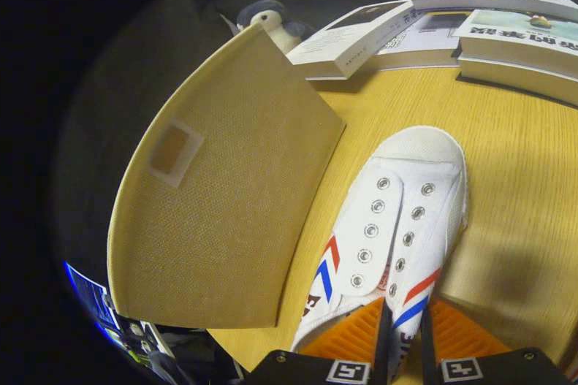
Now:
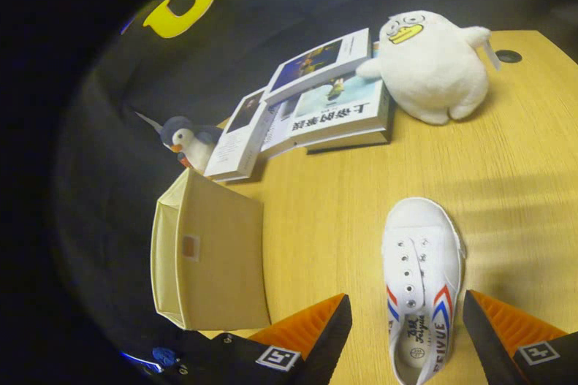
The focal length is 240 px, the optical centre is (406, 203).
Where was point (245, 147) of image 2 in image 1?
[357, 41]
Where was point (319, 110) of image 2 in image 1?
[522, 29]
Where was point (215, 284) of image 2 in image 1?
[199, 242]
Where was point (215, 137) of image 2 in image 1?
[308, 32]
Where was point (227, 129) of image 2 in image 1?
[330, 26]
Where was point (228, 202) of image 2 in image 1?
[293, 97]
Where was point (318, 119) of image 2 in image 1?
[524, 35]
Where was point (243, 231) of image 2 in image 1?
[299, 155]
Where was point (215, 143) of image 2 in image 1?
[305, 38]
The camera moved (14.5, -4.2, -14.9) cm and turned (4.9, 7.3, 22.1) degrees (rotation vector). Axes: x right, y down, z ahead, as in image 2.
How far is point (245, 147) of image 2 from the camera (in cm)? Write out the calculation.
Match in image 1: (357, 41)
Lens distortion: too large to triangulate
Estimated depth ≈ 37.7 cm
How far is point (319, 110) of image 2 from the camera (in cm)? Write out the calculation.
Match in image 1: (522, 29)
Lens distortion: too large to triangulate
Estimated depth ≈ 32.4 cm
